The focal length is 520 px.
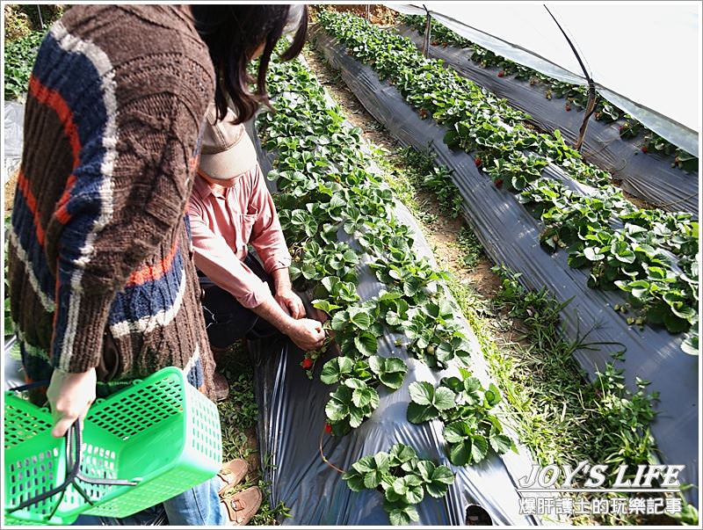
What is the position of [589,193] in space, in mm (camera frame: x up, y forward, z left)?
(495, 3650, -1654)

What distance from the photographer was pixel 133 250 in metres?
0.97

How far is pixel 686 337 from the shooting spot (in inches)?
94.3

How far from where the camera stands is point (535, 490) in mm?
1968

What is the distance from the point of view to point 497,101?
5.57m

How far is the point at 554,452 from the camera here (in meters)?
2.39

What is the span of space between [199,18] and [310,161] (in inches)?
98.0

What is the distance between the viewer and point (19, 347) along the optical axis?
1315 millimetres

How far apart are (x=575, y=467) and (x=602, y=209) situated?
166 cm

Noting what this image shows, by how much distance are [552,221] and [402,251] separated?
1172 mm

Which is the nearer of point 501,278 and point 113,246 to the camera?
point 113,246

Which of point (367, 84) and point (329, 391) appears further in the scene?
point (367, 84)

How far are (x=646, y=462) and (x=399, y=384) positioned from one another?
1.11m

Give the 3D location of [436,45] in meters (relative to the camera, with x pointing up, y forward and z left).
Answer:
(3.80, 9.07, -1.47)

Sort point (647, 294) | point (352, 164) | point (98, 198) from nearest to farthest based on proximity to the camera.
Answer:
point (98, 198)
point (647, 294)
point (352, 164)

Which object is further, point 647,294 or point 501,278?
point 501,278

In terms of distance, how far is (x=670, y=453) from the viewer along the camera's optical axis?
2176 millimetres

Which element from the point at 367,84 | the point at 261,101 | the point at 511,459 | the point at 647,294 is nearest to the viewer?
the point at 261,101

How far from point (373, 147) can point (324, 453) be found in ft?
11.8

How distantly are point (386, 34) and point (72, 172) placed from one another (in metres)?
8.84

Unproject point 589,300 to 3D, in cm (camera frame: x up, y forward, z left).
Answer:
(-20, 295, -134)

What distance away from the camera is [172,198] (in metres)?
0.98

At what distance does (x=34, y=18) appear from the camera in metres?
13.0
